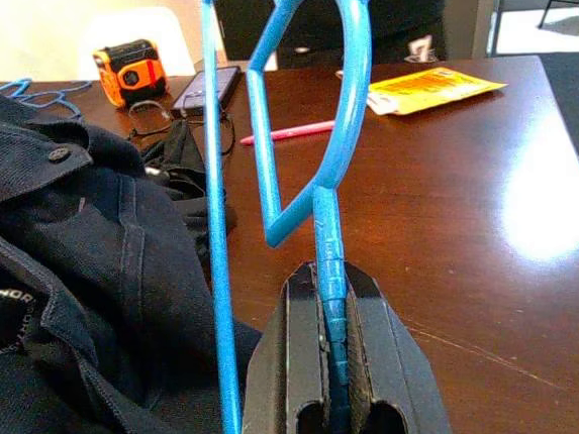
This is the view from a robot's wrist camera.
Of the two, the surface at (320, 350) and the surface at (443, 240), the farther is the surface at (443, 240).
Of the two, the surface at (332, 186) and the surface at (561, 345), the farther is the surface at (561, 345).
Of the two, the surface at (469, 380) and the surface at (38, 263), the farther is the surface at (469, 380).
